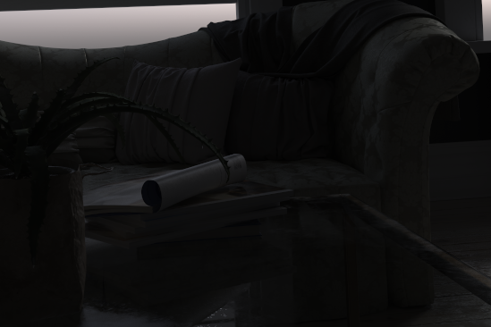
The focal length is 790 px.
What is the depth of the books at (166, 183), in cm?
150.6
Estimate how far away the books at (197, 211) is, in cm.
152.7
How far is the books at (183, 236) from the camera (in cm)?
152.0
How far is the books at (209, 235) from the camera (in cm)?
153.5
